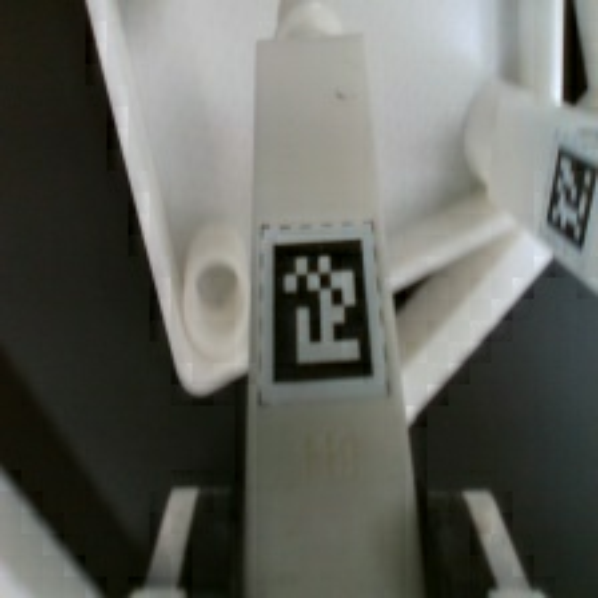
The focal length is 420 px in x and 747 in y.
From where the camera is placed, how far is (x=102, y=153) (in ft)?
0.68

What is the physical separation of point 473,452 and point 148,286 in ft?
0.76

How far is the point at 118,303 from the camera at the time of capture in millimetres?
227

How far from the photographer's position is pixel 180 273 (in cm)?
22.8

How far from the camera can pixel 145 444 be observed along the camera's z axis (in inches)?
9.87

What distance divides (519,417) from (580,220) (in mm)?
163

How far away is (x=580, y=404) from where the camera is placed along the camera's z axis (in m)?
0.32

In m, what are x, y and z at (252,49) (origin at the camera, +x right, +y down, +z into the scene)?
(-0.025, -0.068, 0.207)

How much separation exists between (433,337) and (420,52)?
0.289ft

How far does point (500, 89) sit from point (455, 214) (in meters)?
0.04

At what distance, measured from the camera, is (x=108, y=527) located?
0.851 ft

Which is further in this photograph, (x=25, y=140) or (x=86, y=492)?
(x=86, y=492)

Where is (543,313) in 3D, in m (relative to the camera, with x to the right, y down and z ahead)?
(0.163, 0.007, 0.288)

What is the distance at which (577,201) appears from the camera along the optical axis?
0.546 ft

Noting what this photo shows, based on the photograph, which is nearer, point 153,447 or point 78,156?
point 78,156

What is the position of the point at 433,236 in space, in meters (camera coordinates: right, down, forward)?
(0.076, -0.019, 0.246)

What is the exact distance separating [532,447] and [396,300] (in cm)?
13.9

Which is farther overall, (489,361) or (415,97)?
(489,361)

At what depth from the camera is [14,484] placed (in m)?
0.24

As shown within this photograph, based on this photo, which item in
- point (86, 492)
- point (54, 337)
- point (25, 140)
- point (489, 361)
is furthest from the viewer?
point (489, 361)

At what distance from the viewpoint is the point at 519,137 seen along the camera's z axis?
0.20m

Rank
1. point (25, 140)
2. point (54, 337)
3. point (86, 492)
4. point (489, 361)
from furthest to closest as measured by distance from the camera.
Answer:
point (489, 361) → point (86, 492) → point (54, 337) → point (25, 140)

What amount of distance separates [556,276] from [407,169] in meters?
0.12
